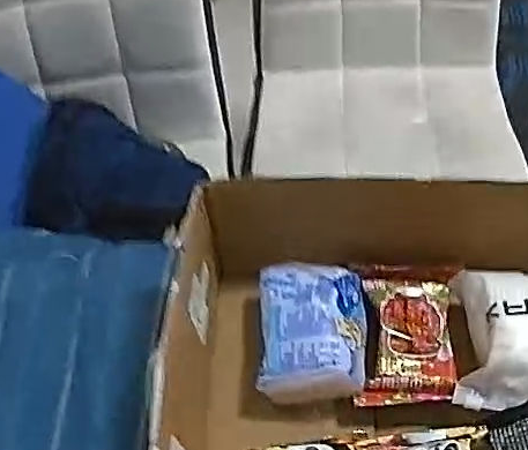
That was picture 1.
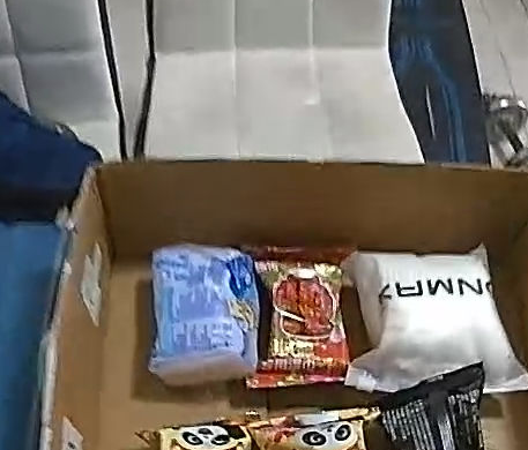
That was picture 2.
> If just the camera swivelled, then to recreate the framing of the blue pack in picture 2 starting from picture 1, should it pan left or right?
right
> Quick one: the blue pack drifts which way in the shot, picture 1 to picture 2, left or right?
left
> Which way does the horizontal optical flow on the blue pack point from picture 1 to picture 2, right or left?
left
